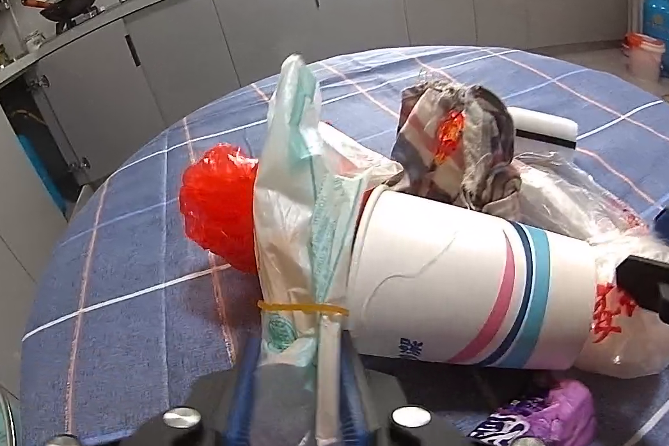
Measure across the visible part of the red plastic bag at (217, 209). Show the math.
Real size ≈ 5.1 cm
Edge pixels: (217, 254), (218, 144)
Apparent size = √((218 − 217)² + (254 − 144)²) = 110 px
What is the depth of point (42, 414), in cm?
15.7
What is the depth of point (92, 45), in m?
1.337
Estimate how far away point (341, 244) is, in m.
0.119
